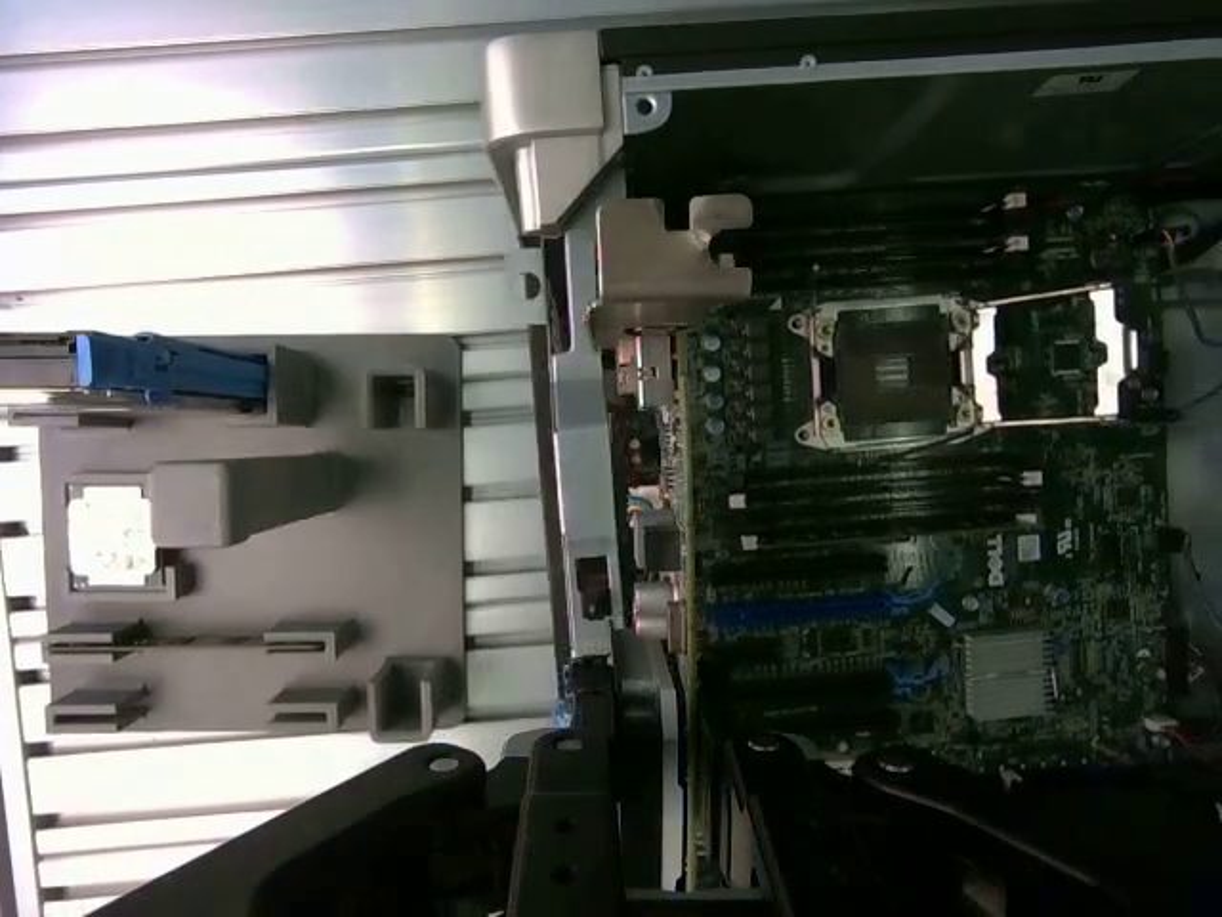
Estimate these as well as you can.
What's the camera's distance to the CPU socket? In cm, please.
=> About 37.6 cm.
Does a 5 cm opening suffice to grasp the CPU socket across its width?
=> No.
